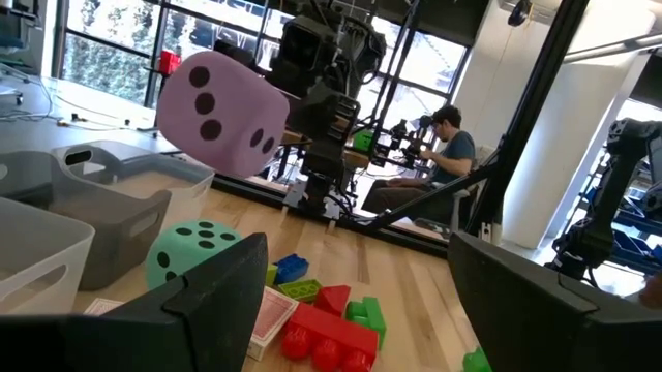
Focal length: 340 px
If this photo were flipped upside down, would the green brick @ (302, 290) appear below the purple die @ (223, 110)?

no

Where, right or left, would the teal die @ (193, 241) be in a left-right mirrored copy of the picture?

right

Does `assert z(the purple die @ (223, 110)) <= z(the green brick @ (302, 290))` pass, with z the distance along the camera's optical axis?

yes

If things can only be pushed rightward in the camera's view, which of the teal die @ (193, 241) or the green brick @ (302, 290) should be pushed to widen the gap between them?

the green brick

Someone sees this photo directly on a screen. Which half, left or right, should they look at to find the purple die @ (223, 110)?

left

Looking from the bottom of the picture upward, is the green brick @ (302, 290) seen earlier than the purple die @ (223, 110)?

yes

